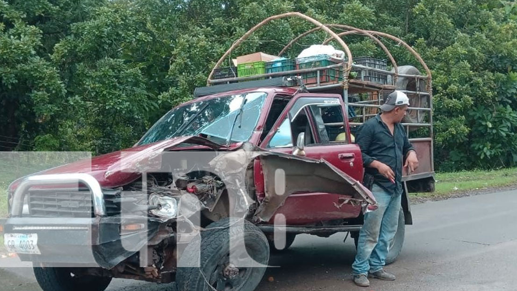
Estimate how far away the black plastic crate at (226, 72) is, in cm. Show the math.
Edge pixels: (213, 73), (236, 71)
Real span ≈ 33.5 cm
Span in pixels = sqrt((236 - 213)^2 + (73 - 71)^2) = 23 px
Focal length ≈ 590 px
Distance = focal length * real span / span in pixels = 590 * 33.5 / 23 = 859.3 cm
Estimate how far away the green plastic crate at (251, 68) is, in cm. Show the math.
Edge pixels: (236, 71), (265, 67)
Real span ≈ 38.3 cm
Span in pixels = sqrt((265 - 236)^2 + (71 - 67)^2) = 29 px
Distance = focal length * real span / span in pixels = 590 * 38.3 / 29 = 779.2 cm
